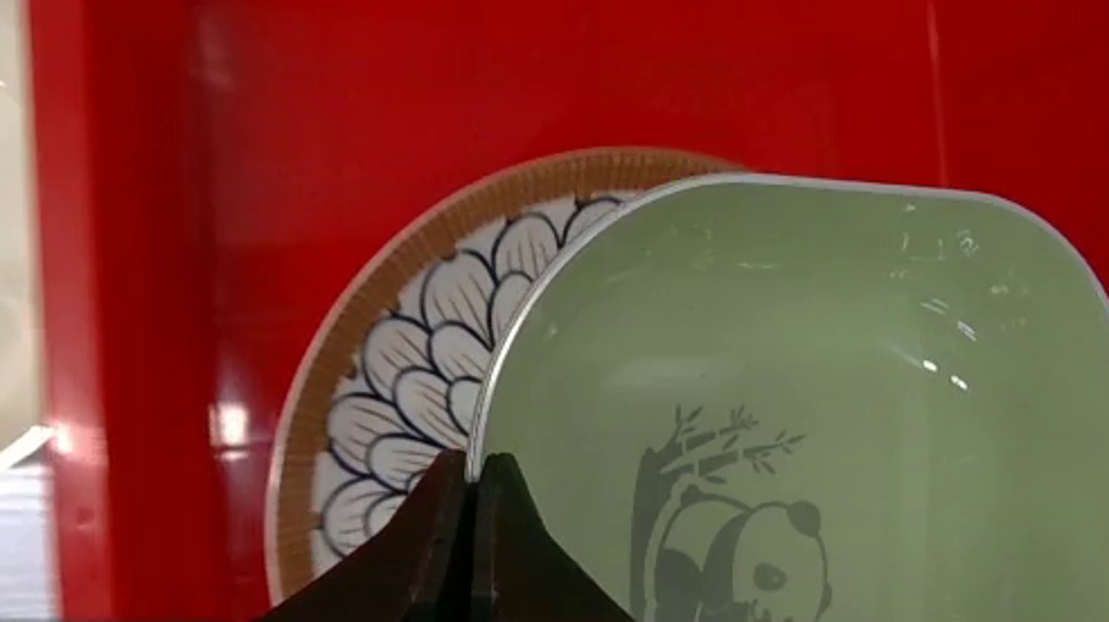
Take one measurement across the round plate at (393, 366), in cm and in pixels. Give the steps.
Actual size ≈ 13.6 cm
Opposite edges: (266, 517), (608, 149)
Size in pixels = sqrt((608 - 266)^2 + (517 - 149)^2) = 502 px
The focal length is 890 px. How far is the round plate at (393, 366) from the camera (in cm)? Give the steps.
Distance from the camera = focal length * actual size / size in pixels = 890 * 13.6 / 502 = 24.1 cm
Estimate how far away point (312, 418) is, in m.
0.231
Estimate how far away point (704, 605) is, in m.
0.168
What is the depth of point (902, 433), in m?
0.177
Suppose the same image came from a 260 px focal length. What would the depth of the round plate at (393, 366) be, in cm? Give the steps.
Distance from the camera = focal length * actual size / size in pixels = 260 * 13.6 / 502 = 7.0 cm
